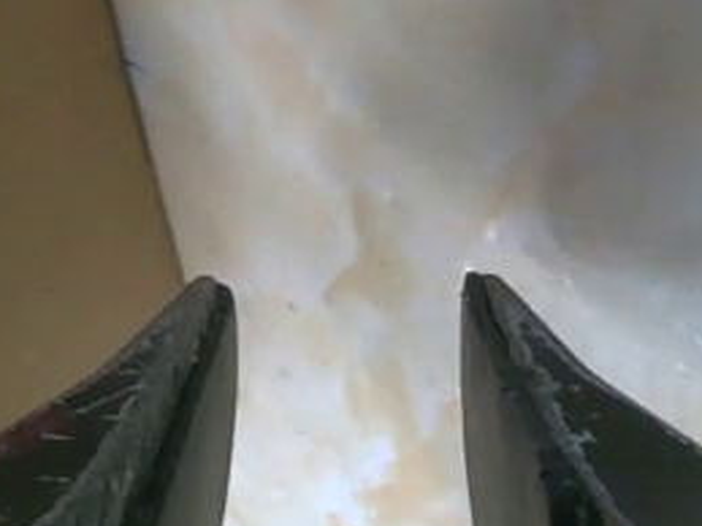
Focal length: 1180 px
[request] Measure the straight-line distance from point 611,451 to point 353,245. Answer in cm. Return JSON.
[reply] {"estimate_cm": 10}
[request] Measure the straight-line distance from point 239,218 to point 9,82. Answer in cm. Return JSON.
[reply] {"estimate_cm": 5}
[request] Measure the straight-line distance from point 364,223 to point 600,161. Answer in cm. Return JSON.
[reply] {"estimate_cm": 5}
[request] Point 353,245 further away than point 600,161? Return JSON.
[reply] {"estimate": true}
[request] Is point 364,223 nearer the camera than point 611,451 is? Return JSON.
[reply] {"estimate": false}
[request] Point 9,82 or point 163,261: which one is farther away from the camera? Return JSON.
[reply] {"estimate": "point 163,261"}
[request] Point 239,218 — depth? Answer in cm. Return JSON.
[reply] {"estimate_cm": 20}
